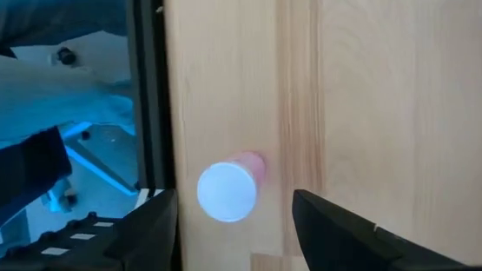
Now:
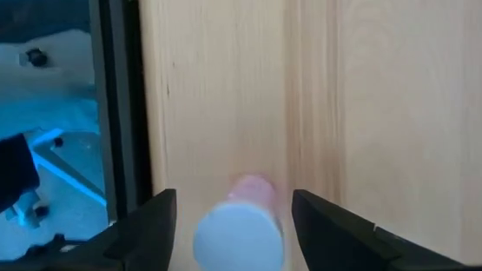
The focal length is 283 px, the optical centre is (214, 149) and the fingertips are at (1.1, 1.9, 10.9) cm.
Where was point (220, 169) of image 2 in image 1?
[226, 147]
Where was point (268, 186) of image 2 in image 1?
[260, 159]
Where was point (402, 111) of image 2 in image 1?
[368, 102]
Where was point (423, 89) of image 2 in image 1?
[384, 84]
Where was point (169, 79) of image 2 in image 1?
[187, 76]
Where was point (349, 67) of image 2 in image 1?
[327, 64]
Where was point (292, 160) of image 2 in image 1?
[283, 141]
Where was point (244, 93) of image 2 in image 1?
[245, 87]
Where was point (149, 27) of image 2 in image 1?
[172, 34]
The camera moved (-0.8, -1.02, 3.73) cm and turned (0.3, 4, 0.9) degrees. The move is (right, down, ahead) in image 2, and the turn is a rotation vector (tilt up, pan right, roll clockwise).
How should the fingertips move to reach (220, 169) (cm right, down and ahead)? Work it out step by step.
In image 1: (226, 147)
Lens distortion: small
With the camera's turn undone = (226, 147) rotated by (-0.3, -4, -0.9) degrees = (206, 148)
Disparity in y = 148 - 169 = -21 px
Pixels from centre = 148 - 149 = -1 px
Depth = (focal length * move down - pixels from centre * move ahead) / disparity = (283 * (-1.02) - (-1) * 3.73) / (-21) = (-288.66 - (-3.73)) / (-21) = -284.93 / (-21) = 13.6 cm
Right of the camera = (x - centre x) * depth / focal length = (220 - 214) * 13.6 / 283 = 0.3 cm
Down from the camera = (y - centre y) * depth / focal length = (169 - 149) * 13.6 / 283 = 1.0 cm
From the fingertips = (right, down, depth) - fingertips = (0.3, 1.0, 13.6) - (1.1, 1.9, 10.9) = (-0.8, -0.9, 2.7) cm
Would the fingertips close on that exact spot? no
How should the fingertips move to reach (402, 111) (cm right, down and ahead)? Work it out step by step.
In image 1: (368, 102)
Lens distortion: small
With the camera's turn undone = (368, 102) rotated by (-0.3, -4, -0.9) degrees = (342, 103)
Disparity in x = 342 - 402 = -60 px
Pixels from centre = 342 - 214 = 128 px
Depth = (focal length * move right - pixels from centre * move ahead) / disparity = (283 * (-0.8) - 128 * 3.73) / (-60) = (-226.4 - 477.44) / (-60) = -703.84 / (-60) = 11.7 cm
Right of the camera = (x - centre x) * depth / focal length = (402 - 214) * 11.7 / 283 = 7.8 cm
Down from the camera = (y - centre y) * depth / focal length = (111 - 149) * 11.7 / 283 = -1.6 cm
From the fingertips = (right, down, depth) - fingertips = (7.8, -1.6, 11.7) - (1.1, 1.9, 10.9) = (6.7, -3.5, 0.8) cm
Would the fingertips close on that exact spot? no
